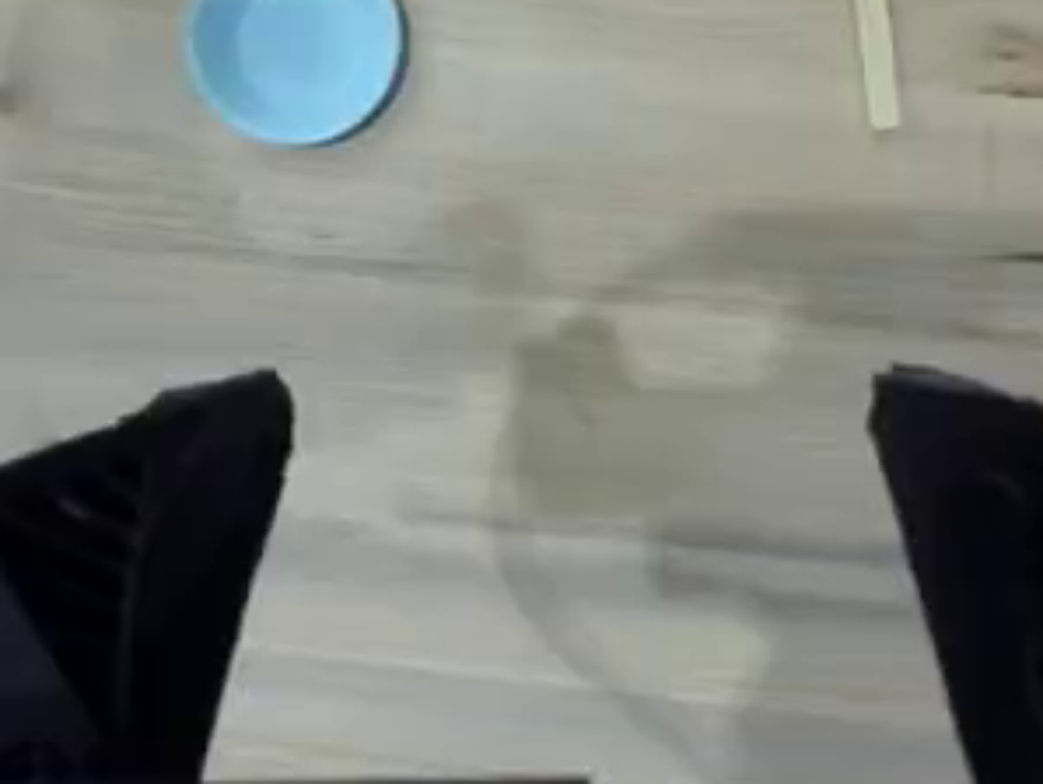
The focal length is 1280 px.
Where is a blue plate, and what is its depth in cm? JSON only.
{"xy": [295, 36], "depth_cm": 47.7}
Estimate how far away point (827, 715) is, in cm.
48.6
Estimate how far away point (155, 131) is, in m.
0.484
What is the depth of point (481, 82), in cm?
48.2
